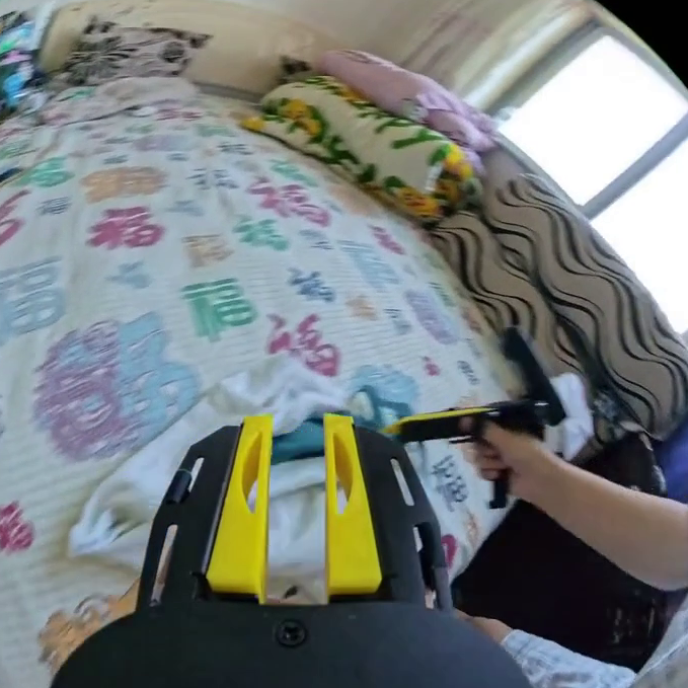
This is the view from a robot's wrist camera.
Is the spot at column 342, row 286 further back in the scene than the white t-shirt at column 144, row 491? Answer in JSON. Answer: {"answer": true}
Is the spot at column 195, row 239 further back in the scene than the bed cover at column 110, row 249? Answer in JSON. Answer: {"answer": true}
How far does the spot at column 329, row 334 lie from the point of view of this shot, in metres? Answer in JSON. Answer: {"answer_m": 0.417}
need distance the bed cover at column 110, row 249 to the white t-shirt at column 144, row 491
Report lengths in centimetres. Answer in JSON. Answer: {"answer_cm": 33.0}
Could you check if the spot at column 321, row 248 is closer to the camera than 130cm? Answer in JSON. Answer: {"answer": true}
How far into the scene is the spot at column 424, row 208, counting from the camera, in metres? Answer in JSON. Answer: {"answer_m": 0.987}
